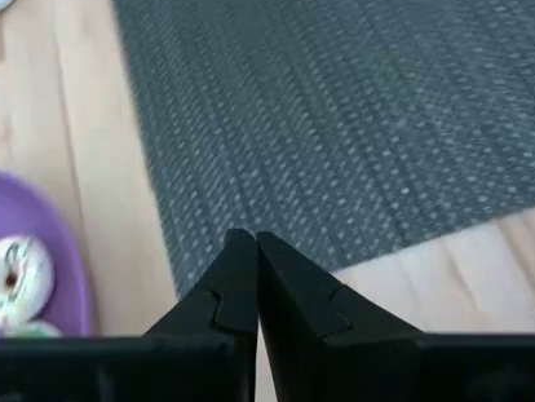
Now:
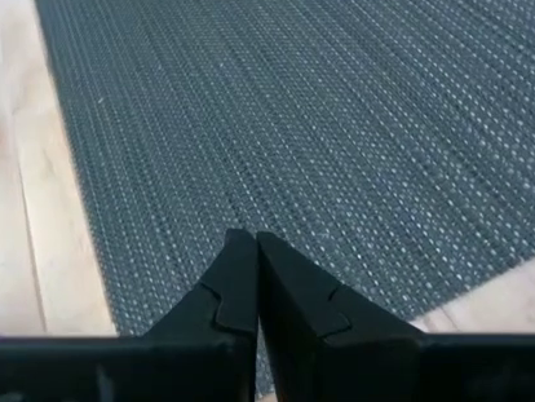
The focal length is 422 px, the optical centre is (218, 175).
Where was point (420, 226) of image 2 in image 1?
[510, 128]
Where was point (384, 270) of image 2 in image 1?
[463, 169]
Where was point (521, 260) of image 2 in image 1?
out of view
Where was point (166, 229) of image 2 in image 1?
[218, 101]
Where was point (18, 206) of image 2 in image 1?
[51, 63]
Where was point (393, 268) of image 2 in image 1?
[473, 167]
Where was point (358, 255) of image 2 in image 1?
[435, 149]
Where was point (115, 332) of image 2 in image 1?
[154, 201]
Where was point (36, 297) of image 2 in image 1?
[69, 158]
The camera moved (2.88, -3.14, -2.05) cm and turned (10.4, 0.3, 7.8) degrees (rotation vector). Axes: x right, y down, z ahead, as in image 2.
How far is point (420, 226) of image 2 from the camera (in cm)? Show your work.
Match in image 1: (510, 128)
Lens distortion: small
Corrected for the turn = (510, 128) rotated by (-10.4, -0.3, -7.8) degrees = (500, 166)
Parallax in x = 500 - 420 = 80 px
Pixels from centre = 500 - 218 = 282 px
Depth = (focal length * move right - pixels from centre * move ahead) / parallax = (422 * 2.88 - 282 * (-2.05)) / 80 = (1215.36 - (-578.1)) / 80 = 1793.46 / 80 = 22.4 cm
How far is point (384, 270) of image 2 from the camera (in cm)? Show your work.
Match in image 1: (463, 169)
Lens distortion: small
Corrected for the turn = (463, 169) rotated by (-10.4, -0.3, -7.8) degrees = (464, 212)
Parallax in x = 464 - 384 = 80 px
Pixels from centre = 464 - 218 = 246 px
Depth = (focal length * move right - pixels from centre * move ahead) / parallax = (422 * 2.88 - 246 * (-2.05)) / 80 = (1215.36 - (-504.3)) / 80 = 1719.66 / 80 = 21.5 cm
